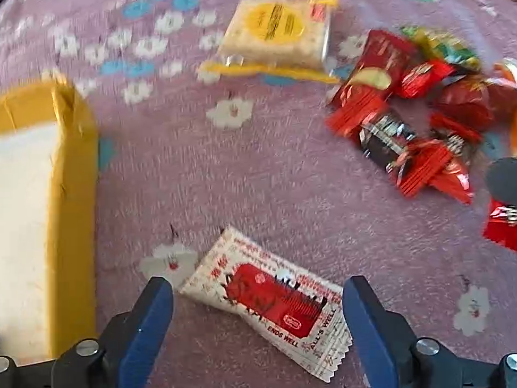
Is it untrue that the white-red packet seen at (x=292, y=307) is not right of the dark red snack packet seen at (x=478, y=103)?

no

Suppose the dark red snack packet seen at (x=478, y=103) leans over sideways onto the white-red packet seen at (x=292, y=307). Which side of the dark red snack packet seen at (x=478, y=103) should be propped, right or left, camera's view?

left

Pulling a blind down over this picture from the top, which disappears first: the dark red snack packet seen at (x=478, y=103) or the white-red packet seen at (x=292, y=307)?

the dark red snack packet

